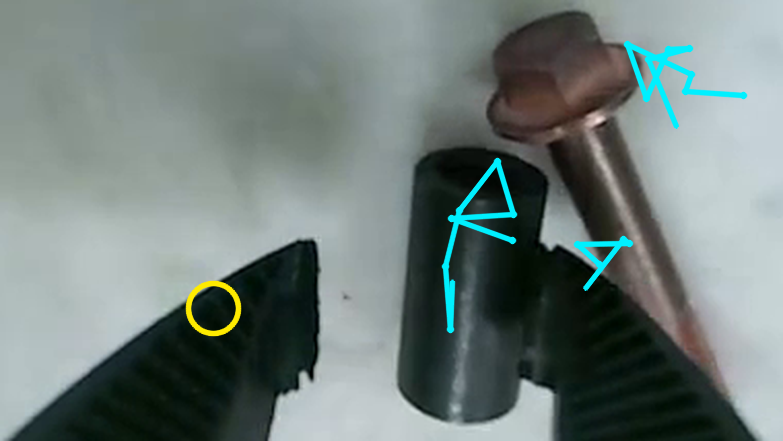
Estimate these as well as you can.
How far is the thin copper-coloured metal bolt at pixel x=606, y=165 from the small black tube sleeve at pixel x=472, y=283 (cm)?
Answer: 2.4
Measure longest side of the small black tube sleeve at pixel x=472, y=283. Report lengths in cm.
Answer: 3.7
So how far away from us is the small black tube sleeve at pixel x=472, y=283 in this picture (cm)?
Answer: 11.7
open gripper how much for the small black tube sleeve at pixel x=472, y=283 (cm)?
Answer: 1.8
